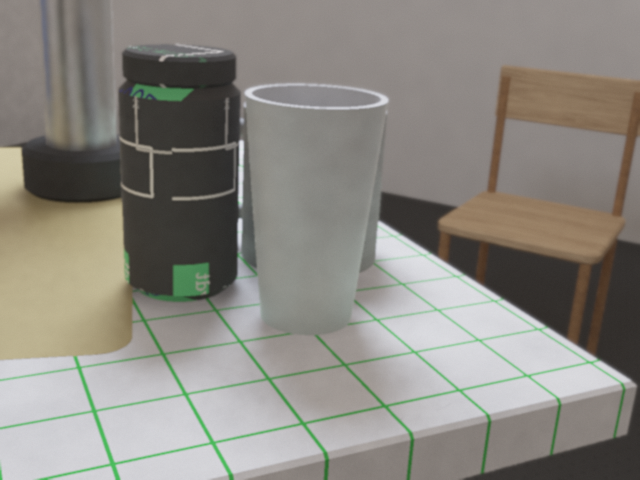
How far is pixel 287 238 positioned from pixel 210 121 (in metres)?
0.071

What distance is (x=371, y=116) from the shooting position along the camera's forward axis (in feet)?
1.160

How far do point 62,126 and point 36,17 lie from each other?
443.5 cm

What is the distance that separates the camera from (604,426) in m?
0.361

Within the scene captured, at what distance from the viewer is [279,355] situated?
36.8 centimetres

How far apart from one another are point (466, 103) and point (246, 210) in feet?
11.179

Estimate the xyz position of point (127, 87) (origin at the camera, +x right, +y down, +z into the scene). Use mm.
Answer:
(-95, -75, 388)

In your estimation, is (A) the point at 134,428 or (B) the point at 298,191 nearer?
(A) the point at 134,428

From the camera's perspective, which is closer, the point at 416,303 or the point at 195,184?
the point at 195,184

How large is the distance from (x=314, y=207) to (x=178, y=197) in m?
0.075

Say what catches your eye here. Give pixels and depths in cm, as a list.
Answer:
- cup (311, 199): 35.8 cm

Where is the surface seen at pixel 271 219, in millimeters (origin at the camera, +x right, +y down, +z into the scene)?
(-23, -10, 370)

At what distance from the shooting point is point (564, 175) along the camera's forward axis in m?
3.592

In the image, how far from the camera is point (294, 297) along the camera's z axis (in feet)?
1.248

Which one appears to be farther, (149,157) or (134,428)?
(149,157)

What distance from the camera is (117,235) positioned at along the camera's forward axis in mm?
509

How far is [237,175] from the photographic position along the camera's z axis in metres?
0.414

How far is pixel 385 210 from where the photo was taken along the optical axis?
12.389ft
